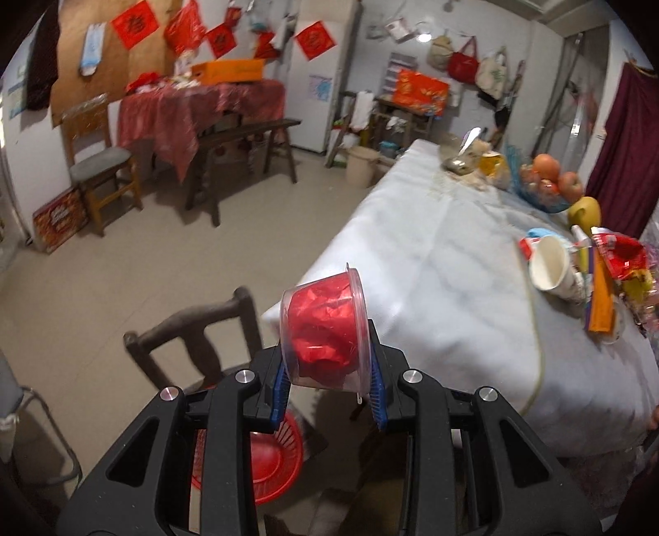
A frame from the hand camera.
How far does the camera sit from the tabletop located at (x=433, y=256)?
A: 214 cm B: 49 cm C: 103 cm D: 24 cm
D
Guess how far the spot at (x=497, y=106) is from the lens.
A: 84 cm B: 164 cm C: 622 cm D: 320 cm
B
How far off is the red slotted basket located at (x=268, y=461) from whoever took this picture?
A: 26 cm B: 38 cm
B
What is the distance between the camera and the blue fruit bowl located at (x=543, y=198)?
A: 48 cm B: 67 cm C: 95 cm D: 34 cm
A
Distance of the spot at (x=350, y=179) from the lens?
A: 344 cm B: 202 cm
B
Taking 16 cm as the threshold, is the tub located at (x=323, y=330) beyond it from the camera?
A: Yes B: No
B
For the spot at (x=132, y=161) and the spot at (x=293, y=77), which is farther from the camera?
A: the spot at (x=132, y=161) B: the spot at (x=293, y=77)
B
